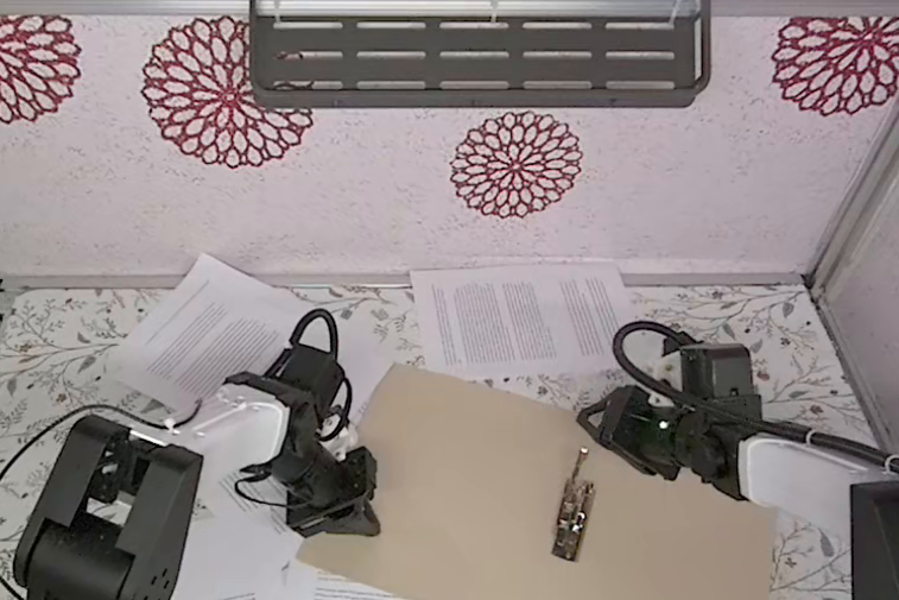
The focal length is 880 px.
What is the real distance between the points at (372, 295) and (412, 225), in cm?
11.2
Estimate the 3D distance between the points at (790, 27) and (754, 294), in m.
0.37
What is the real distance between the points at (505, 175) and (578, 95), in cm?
22.2
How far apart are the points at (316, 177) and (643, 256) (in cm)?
48.4
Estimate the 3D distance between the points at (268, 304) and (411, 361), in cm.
22.0
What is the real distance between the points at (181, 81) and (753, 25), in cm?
65.8
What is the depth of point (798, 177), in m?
1.16
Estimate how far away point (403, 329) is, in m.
1.19
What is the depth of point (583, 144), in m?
1.12
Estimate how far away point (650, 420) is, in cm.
88.5
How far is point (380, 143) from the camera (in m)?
1.12
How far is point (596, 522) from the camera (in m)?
1.00
